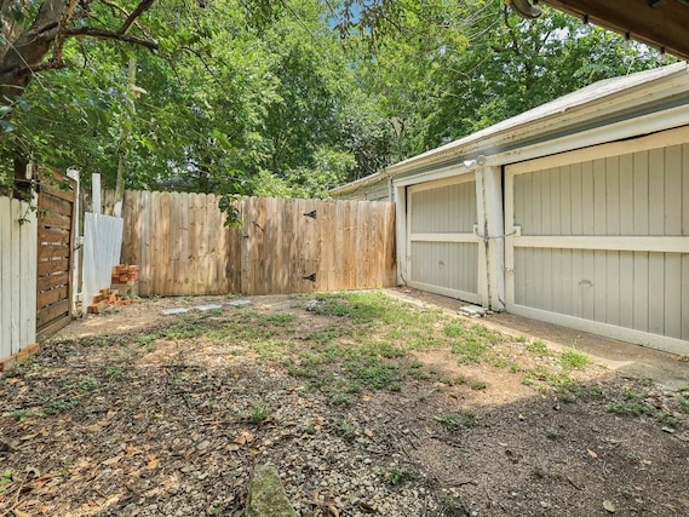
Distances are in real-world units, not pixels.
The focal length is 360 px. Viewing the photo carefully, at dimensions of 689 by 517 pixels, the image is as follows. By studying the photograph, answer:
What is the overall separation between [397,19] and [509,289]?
3.34 m

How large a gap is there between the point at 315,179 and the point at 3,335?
9890mm

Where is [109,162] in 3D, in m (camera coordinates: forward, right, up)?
(7.34, -4.60, 1.88)

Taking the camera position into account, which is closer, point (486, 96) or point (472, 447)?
point (472, 447)

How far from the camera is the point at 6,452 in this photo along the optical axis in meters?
1.69

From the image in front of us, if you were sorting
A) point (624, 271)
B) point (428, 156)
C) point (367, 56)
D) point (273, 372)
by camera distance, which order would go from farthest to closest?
point (428, 156), point (367, 56), point (624, 271), point (273, 372)

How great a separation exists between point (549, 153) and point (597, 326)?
188cm

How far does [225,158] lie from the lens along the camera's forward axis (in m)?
2.93

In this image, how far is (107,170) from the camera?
7.71 meters

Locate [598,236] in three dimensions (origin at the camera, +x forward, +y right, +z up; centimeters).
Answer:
(348, 251, 22)

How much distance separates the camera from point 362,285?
670 centimetres

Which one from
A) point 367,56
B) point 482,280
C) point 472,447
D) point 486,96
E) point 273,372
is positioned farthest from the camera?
point 486,96

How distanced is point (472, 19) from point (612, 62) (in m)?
6.27

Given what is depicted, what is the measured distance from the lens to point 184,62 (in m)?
4.53

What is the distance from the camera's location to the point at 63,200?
3.68 m

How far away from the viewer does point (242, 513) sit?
50.8 inches

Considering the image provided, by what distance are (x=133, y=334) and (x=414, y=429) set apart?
115 inches

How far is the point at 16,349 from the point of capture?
9.07 ft

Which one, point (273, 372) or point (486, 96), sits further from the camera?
point (486, 96)

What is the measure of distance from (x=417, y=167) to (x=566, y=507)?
554 cm

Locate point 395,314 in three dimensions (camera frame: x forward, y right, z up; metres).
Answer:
(4.56, 0.65, -0.70)

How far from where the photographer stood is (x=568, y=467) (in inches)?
62.3

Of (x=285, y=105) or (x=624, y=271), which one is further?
(x=285, y=105)
